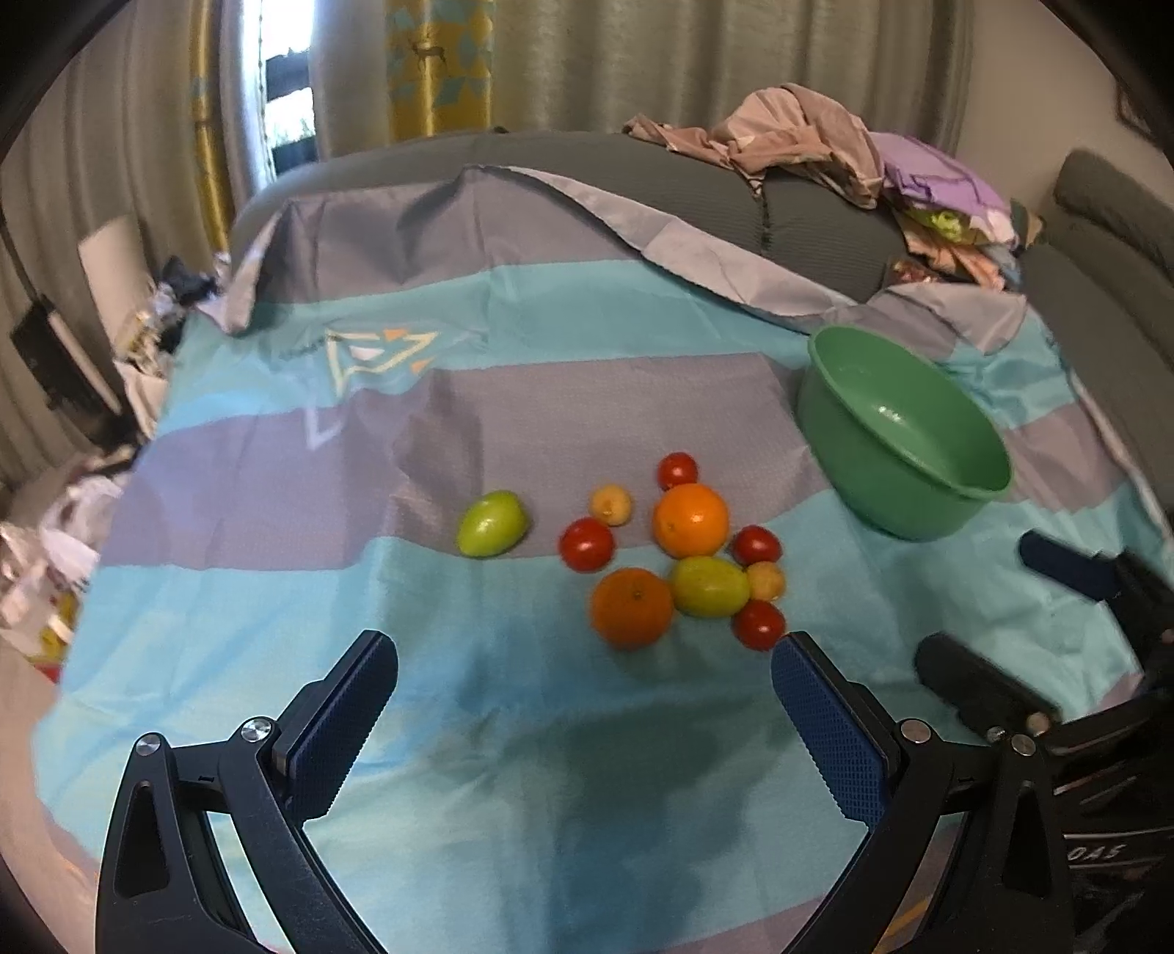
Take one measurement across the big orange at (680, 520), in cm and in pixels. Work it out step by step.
Real size ≈ 4.5 cm
Opposite edges: (652, 522), (729, 518)
Size in pixels = √((729 - 652)² + (522 - 518)²) = 77 px
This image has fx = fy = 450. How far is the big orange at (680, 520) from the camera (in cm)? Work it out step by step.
Distance = focal length · real size / size in pixels = 450 · 4.5 / 77 = 26.3 cm
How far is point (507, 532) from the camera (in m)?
0.253
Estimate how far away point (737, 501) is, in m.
0.292
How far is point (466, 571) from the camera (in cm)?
25.0
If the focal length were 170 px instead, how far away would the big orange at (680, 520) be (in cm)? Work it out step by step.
Distance = focal length · real size / size in pixels = 170 · 4.5 / 77 = 9.9 cm
